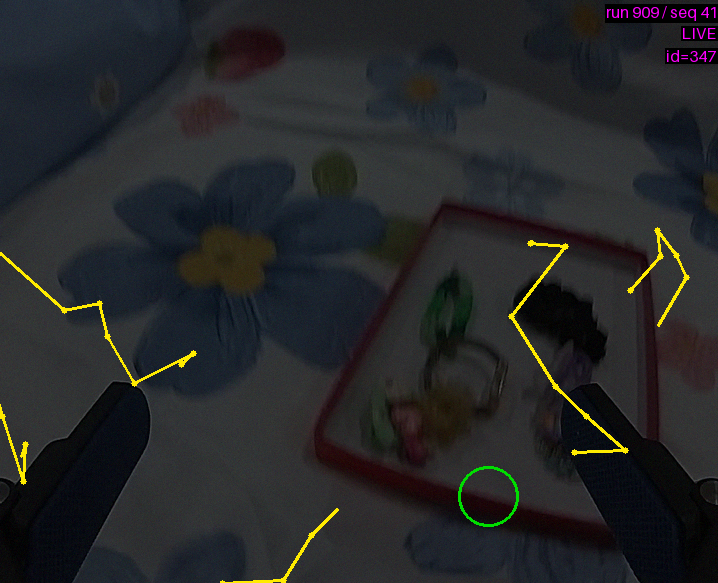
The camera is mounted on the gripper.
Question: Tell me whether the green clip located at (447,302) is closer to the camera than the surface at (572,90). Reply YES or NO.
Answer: YES

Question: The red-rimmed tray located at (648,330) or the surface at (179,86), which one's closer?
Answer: The red-rimmed tray located at (648,330)

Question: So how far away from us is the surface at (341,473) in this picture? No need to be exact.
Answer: 0.28 metres

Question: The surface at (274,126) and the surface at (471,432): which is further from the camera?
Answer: The surface at (274,126)

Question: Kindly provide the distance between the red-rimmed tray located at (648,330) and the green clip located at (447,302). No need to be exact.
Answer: 0.17 metres

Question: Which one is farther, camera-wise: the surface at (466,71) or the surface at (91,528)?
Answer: The surface at (466,71)

